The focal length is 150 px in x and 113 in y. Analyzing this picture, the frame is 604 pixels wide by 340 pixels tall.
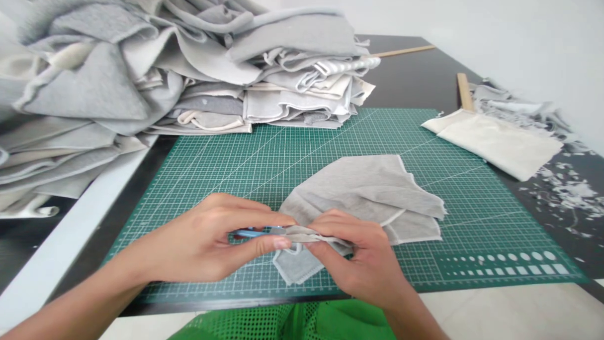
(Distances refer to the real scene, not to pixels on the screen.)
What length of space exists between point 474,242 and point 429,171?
5.86 inches

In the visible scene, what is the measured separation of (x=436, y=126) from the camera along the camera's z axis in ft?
1.10

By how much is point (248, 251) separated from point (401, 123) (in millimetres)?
431

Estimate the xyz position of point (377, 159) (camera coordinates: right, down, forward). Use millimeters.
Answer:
(143, -26, 286)

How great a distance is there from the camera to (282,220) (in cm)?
14.4

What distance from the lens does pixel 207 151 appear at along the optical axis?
11.58 inches

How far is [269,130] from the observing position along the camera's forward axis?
1.083 feet

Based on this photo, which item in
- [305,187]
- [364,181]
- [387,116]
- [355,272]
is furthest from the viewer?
[387,116]

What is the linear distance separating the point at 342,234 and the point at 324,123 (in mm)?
286

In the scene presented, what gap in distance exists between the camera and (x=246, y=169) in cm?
27.4

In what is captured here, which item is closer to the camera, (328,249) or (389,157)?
(328,249)

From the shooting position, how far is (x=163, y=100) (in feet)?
0.85

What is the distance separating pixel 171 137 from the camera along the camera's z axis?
1.139ft

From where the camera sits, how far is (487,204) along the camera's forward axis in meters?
0.25

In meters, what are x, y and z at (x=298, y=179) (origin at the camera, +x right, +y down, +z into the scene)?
(-0.006, 0.021, 0.265)

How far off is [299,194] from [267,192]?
0.06m

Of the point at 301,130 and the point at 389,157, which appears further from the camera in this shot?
the point at 301,130

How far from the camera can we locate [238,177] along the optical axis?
0.867 ft

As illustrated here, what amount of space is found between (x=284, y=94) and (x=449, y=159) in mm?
364

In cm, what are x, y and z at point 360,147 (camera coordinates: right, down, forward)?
(11.9, -6.0, 30.9)

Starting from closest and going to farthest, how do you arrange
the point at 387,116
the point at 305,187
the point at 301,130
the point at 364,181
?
the point at 305,187 < the point at 364,181 < the point at 301,130 < the point at 387,116

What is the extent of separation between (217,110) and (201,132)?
6.7 cm

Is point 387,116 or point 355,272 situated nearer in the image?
point 355,272
